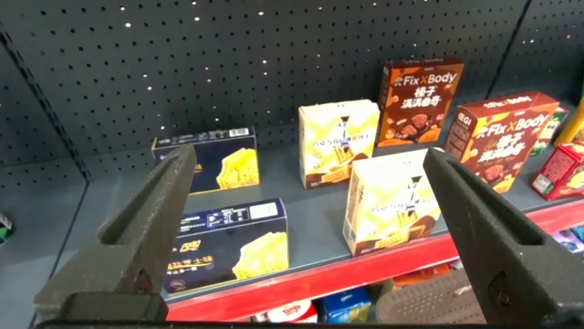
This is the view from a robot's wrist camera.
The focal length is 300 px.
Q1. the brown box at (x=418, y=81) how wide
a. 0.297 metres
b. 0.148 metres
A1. b

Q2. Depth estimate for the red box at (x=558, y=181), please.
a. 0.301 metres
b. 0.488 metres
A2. b

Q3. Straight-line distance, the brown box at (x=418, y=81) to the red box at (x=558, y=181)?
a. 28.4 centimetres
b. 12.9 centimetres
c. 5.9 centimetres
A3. a

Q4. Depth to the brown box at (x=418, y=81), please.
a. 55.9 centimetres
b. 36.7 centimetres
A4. a

